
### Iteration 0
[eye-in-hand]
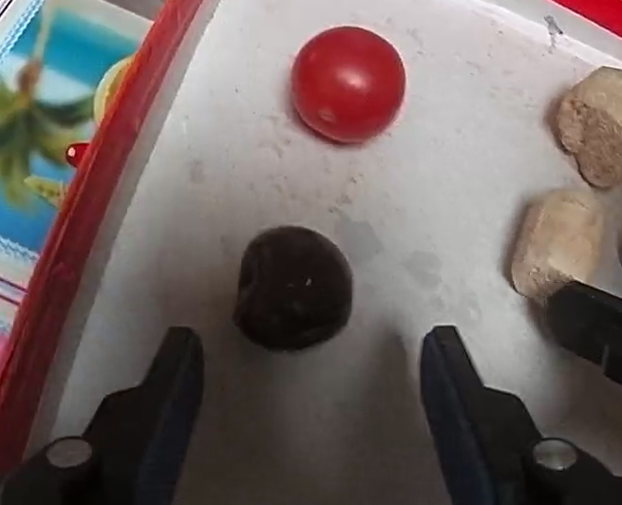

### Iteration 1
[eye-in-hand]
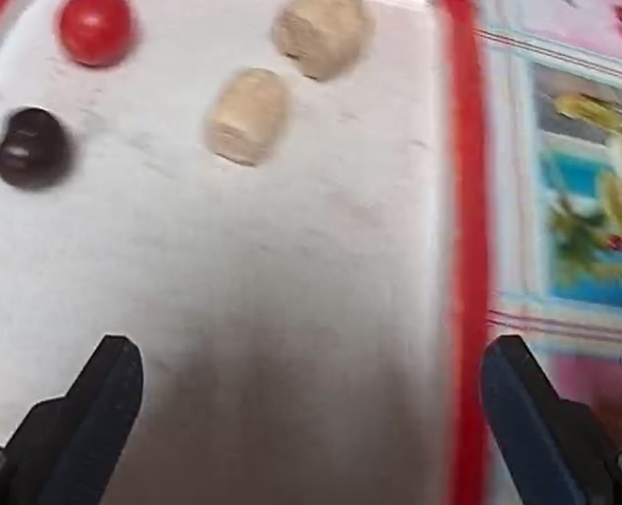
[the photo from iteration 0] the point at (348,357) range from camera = 5.5 inches
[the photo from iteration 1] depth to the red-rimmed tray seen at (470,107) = 8.0 inches
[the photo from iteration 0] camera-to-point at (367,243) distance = 6.0 inches
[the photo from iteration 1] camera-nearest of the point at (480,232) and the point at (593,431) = the point at (593,431)
